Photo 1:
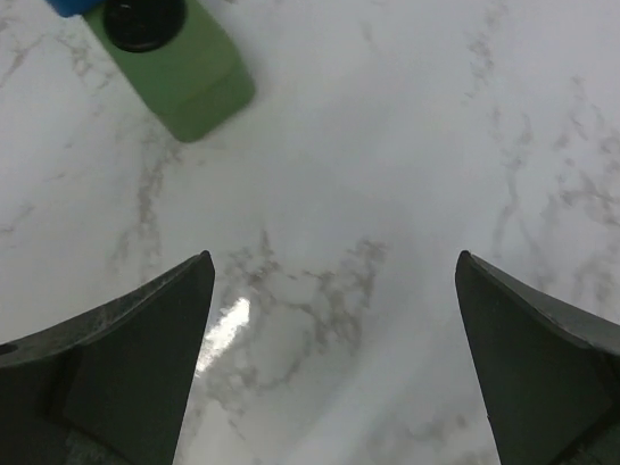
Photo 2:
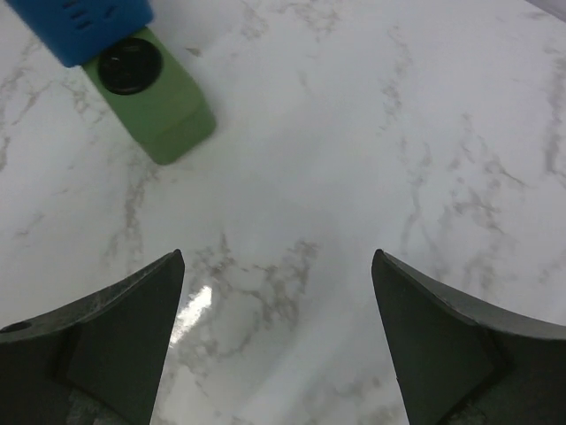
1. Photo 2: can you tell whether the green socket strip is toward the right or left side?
left
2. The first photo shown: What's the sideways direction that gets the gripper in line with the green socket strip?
left
